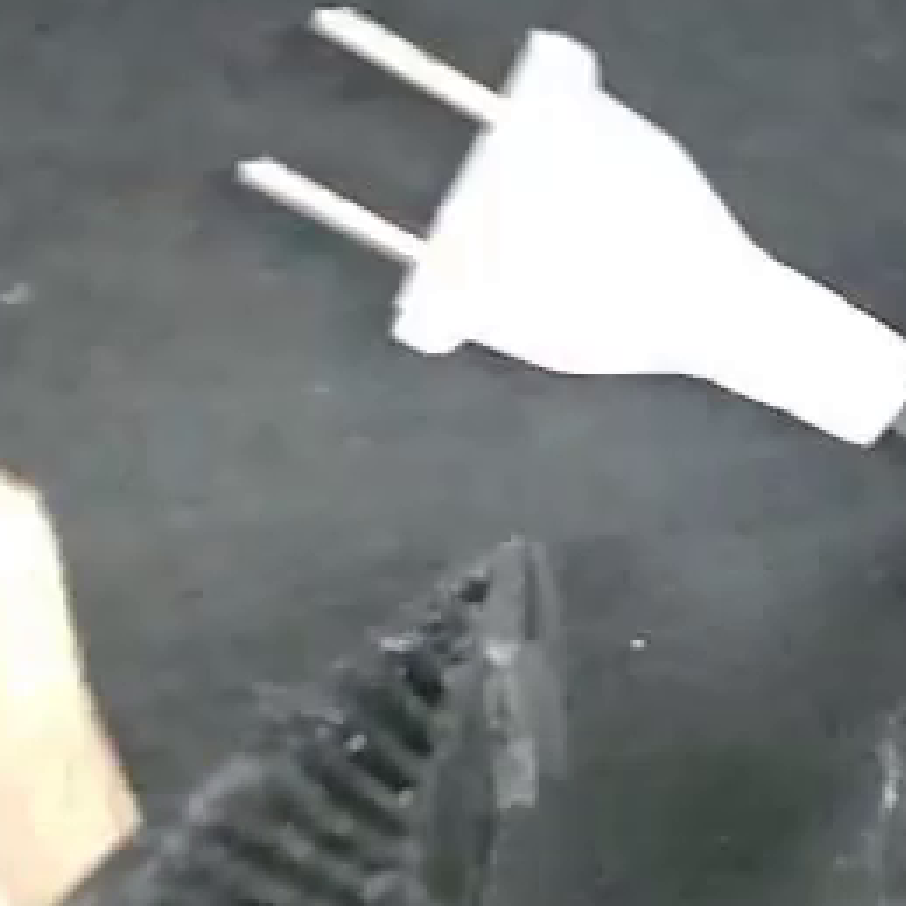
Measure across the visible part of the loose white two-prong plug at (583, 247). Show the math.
True size ≈ 2.3 cm
Edges: (557, 373), (615, 99)
Size in the image = sqrt((615 - 557)^2 + (373 - 99)^2) = 280 px
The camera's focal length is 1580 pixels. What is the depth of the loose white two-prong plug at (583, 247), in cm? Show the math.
Distance from the camera = focal length * true size / size in the image = 1580 * 2.3 / 280 = 13.0 cm
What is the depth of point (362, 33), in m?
0.12
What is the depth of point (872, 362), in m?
0.13
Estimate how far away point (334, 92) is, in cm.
12.2
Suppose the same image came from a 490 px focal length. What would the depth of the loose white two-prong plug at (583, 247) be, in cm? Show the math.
Distance from the camera = focal length * true size / size in the image = 490 * 2.3 / 280 = 4.0 cm
